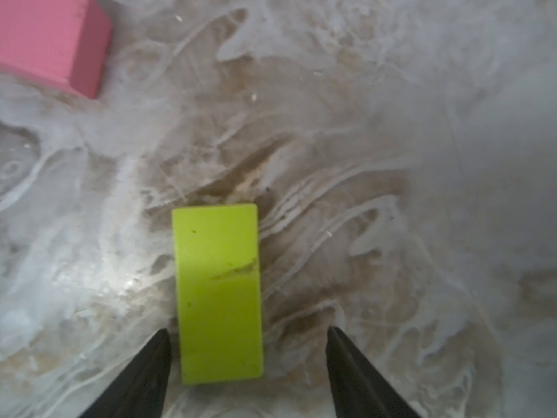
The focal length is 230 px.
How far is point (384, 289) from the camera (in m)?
0.104
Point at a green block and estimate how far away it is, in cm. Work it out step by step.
Location: (218, 298)
Edge pixels: (214, 206), (224, 380)
Apparent size = sqrt((224 - 214)^2 + (380 - 206)^2) = 174 px
Actual size: about 6.2 cm
Distance from the camera = focal length * actual size / apparent size = 230 * 6.2 / 174 = 8.2 cm
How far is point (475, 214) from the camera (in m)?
0.105
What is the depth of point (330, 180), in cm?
10.0
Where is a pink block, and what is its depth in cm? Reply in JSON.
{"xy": [42, 39], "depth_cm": 7.6}
